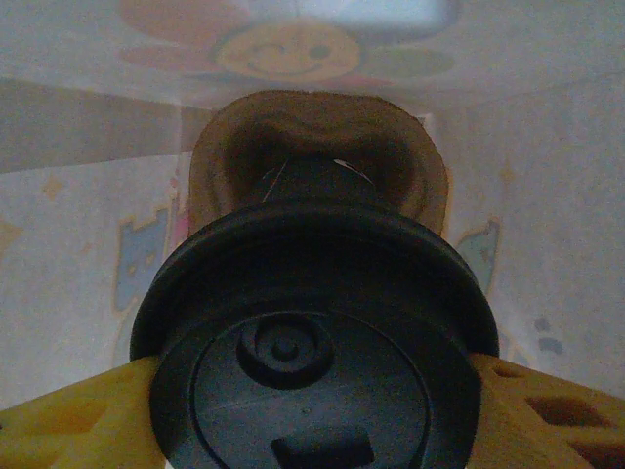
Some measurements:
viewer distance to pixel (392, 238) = 0.077 metres
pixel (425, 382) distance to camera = 0.074 metres
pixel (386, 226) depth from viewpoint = 0.076 metres
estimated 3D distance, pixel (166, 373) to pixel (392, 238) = 0.051 metres
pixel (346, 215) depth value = 0.075 metres
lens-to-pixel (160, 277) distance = 0.079 metres
